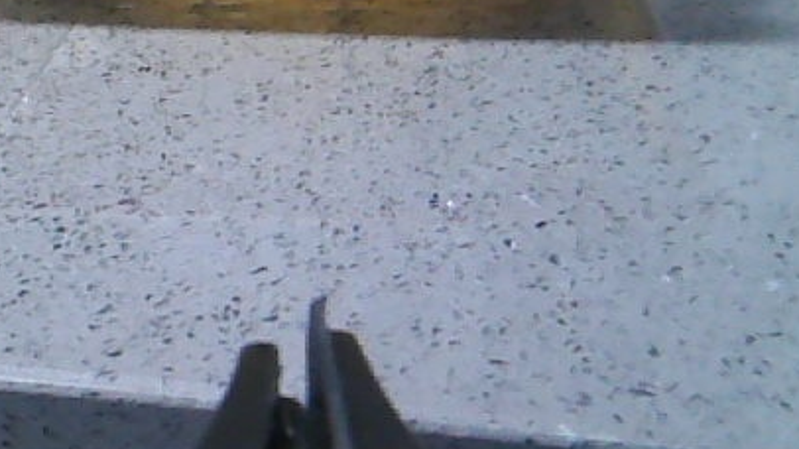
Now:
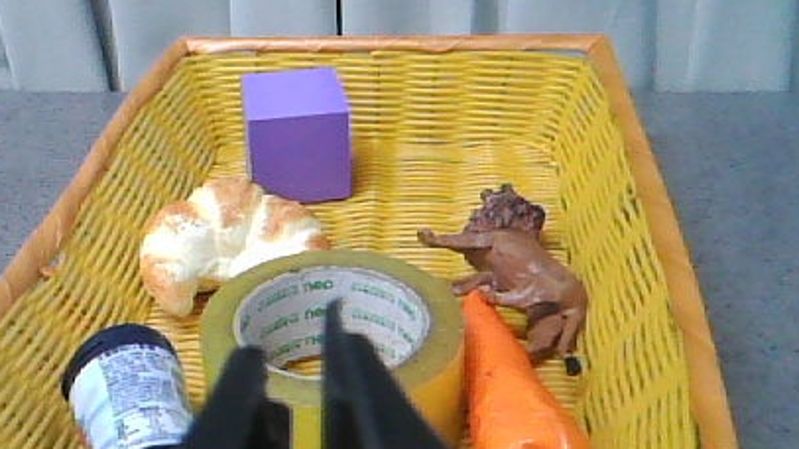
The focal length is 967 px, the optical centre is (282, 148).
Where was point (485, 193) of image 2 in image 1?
out of view
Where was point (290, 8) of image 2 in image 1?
out of view
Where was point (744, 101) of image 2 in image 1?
out of view
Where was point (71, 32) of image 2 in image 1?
out of view
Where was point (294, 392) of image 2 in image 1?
out of view
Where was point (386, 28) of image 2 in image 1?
out of view
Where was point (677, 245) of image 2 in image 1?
out of view
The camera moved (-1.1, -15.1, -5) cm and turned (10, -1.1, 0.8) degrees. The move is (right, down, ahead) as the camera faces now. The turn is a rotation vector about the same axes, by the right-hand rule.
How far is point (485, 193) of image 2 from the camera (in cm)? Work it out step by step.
Same point in image 1: out of view, so can't triangulate
Depth by eye: about 51.8 cm
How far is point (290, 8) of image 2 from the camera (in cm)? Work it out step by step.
Same point in image 1: out of view, so can't triangulate
Depth by eye: about 75.8 cm
